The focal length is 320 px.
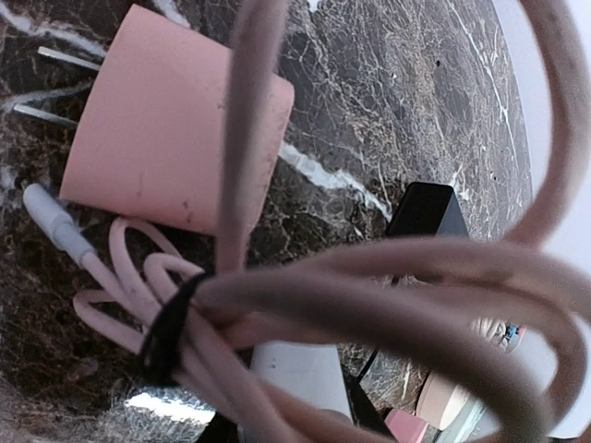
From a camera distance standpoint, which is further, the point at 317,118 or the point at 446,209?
the point at 446,209

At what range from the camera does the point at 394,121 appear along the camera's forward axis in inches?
5.51

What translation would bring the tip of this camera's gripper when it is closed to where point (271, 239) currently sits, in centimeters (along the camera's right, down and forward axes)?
(-0.8, -4.8, 1.5)

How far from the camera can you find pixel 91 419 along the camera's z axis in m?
0.07

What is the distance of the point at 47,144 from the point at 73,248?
1.04 inches

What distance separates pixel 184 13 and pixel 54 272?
79 millimetres

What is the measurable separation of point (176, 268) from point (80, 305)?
29 millimetres

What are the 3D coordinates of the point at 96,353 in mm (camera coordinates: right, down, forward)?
(-55, 38, 75)

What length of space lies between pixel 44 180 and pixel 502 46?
394 millimetres

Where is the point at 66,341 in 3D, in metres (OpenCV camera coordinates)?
(-0.062, 0.033, 0.069)

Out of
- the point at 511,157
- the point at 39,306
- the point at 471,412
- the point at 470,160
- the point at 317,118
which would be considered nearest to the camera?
the point at 39,306

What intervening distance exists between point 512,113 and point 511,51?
0.289ft

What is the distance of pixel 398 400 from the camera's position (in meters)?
0.21

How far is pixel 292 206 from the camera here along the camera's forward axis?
110 millimetres

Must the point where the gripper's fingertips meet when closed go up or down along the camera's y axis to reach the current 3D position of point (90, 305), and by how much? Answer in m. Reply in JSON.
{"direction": "up", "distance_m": 0.031}

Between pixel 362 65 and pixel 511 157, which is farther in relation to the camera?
pixel 511 157

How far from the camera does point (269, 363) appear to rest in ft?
0.25

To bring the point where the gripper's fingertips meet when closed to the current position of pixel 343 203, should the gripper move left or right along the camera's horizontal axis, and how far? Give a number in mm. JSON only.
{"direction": "right", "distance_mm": 20}

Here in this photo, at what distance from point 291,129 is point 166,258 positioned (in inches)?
2.29

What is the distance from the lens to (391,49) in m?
0.13

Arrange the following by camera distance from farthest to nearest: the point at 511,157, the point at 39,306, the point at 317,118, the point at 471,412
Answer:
the point at 471,412 > the point at 511,157 > the point at 317,118 > the point at 39,306

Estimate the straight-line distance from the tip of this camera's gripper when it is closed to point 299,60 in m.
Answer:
0.11

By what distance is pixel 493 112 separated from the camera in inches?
9.35

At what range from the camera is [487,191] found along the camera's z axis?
246mm

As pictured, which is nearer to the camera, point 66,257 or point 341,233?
point 66,257

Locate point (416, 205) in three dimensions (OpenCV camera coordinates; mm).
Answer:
(62, -8, 145)

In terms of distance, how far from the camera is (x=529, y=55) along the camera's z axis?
27.6 cm
